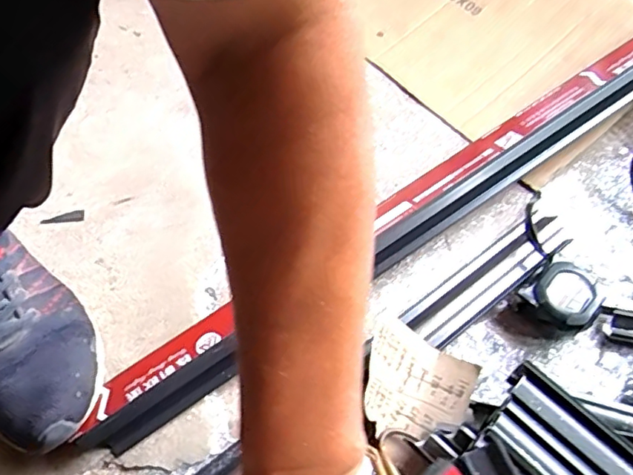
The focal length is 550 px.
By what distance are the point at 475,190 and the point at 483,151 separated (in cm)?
4.7

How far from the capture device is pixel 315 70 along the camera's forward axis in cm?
22.6

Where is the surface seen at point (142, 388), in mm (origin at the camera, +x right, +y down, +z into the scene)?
(-146, 126, 458)

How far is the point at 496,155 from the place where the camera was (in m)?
0.556

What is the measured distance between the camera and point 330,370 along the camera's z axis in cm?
27.0

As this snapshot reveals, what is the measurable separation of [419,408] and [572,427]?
0.122 m

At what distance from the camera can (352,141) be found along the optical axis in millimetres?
245

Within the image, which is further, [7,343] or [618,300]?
[618,300]

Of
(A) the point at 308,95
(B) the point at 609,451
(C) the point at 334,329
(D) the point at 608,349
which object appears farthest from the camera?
(D) the point at 608,349

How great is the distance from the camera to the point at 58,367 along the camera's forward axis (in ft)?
1.463

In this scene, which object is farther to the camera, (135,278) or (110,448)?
(135,278)

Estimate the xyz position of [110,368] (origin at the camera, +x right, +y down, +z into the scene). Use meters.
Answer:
(-0.184, 0.117, 0.489)

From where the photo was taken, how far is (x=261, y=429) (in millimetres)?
274

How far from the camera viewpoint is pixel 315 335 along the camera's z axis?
265 mm

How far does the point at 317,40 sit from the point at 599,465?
393mm

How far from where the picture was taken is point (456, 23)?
734 mm

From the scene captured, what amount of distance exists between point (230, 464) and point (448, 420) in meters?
0.190

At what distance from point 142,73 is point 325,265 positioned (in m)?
0.508

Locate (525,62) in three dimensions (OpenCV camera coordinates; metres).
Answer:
(0.266, -0.222, 0.695)

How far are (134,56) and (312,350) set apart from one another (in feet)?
1.800

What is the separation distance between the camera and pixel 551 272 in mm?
523

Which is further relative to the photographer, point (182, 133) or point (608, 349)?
point (182, 133)

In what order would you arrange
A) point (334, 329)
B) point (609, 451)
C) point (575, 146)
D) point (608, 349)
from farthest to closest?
point (575, 146) > point (608, 349) > point (609, 451) > point (334, 329)
